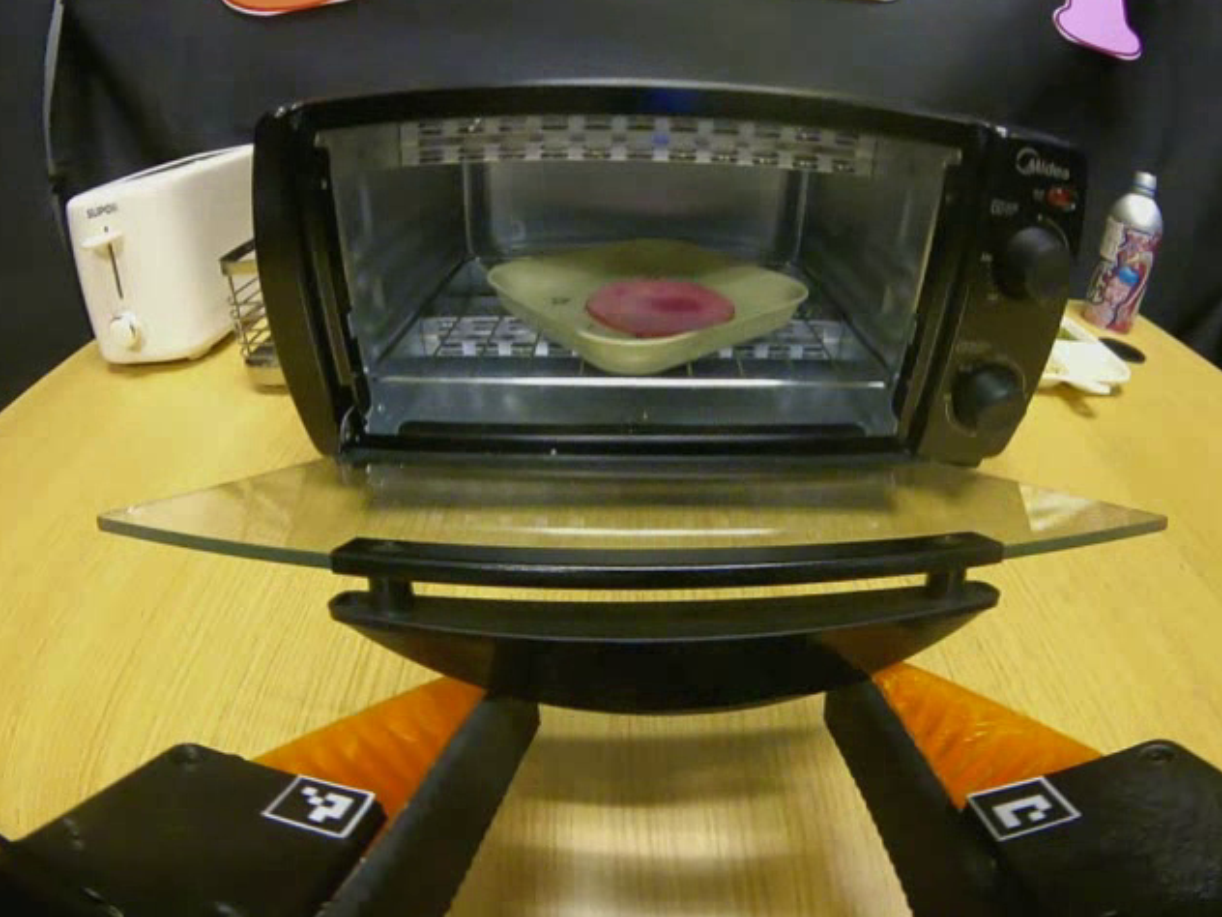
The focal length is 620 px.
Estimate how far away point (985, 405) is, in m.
0.238
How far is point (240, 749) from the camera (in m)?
0.132
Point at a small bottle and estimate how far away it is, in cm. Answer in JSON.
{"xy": [1132, 233], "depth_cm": 42.8}
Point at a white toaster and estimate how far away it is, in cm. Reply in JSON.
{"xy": [169, 325], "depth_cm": 31.6}
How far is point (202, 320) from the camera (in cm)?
33.9
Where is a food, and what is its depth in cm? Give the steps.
Position in the image: (642, 306)
Edges: (586, 308), (733, 308)
Size in pixels = 733 − 586 = 147 px
Real size ≈ 7.2 cm
Depth = focal length × real size / size in pixels = 620 × 7.2 / 147 = 30.4 cm
